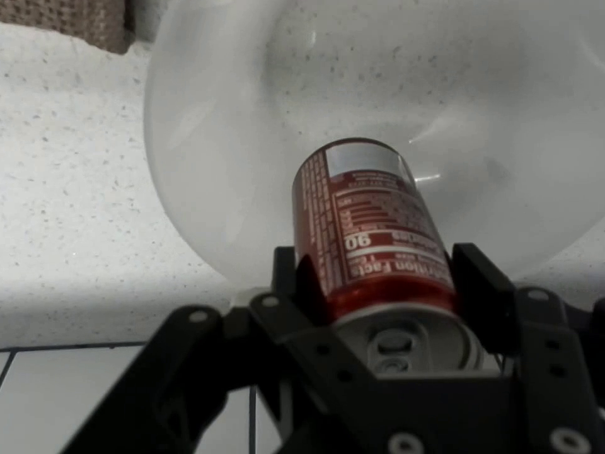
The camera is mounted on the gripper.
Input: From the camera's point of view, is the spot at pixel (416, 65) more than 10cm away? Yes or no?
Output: yes
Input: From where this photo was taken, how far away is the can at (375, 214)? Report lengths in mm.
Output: Looks like 153mm.
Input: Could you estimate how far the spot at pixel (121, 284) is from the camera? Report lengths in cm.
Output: Looks like 34.4cm.
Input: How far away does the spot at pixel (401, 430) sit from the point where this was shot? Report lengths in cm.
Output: Estimated at 7.2cm.
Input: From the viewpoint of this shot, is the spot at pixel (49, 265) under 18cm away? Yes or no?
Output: no
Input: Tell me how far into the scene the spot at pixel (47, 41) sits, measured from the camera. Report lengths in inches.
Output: Its depth is about 8.9in.
